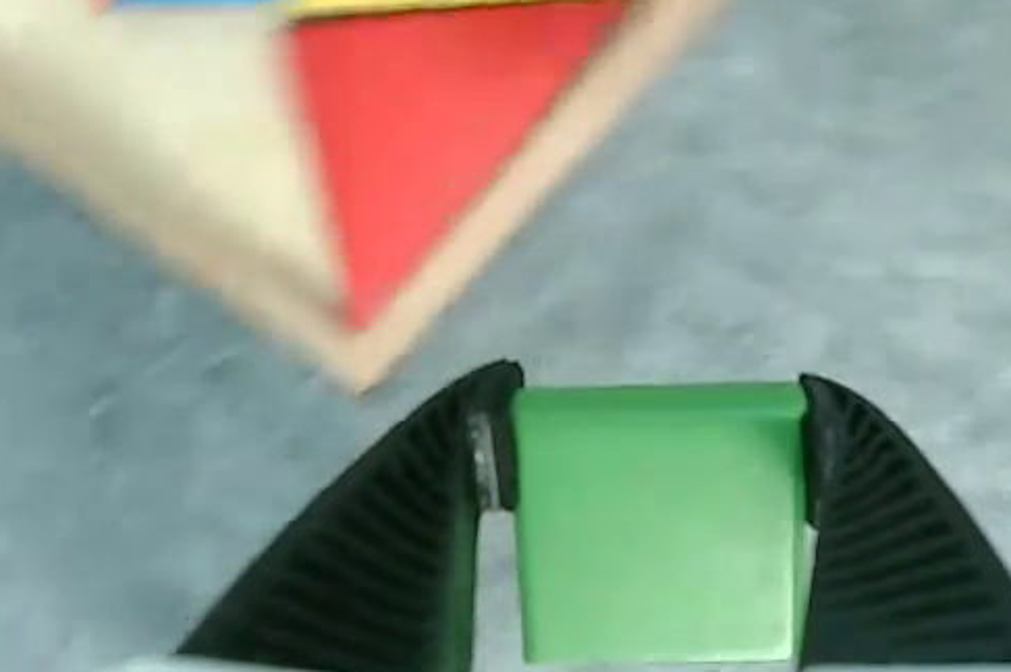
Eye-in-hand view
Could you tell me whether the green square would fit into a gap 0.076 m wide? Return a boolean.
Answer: true
